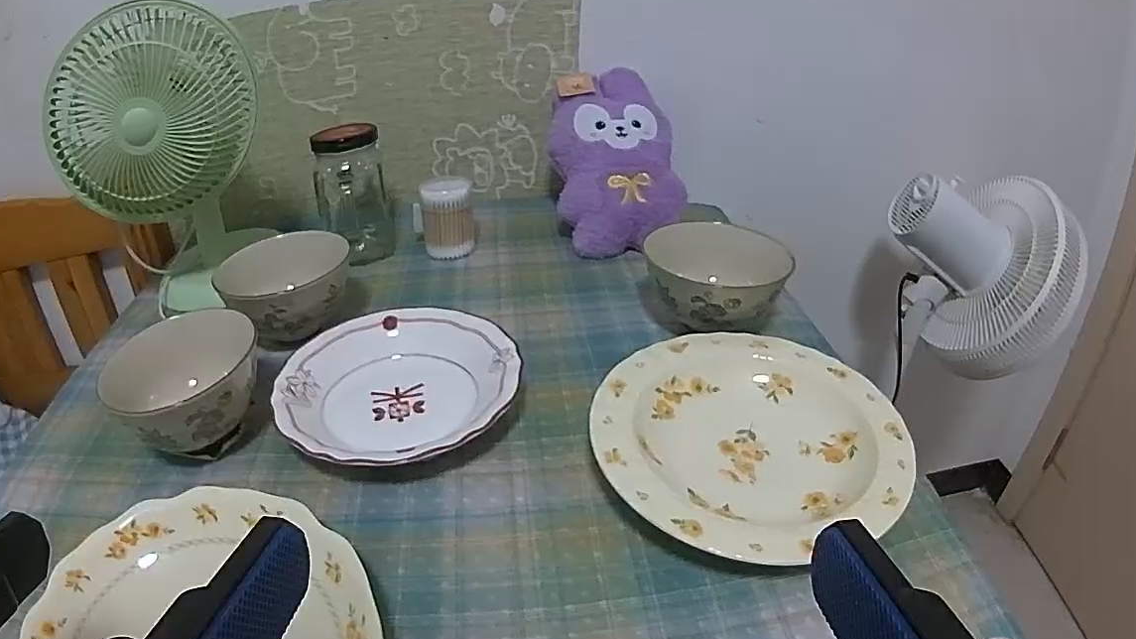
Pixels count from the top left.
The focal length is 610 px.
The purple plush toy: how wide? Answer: 12.0cm
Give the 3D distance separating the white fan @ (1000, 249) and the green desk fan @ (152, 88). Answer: 91.1cm
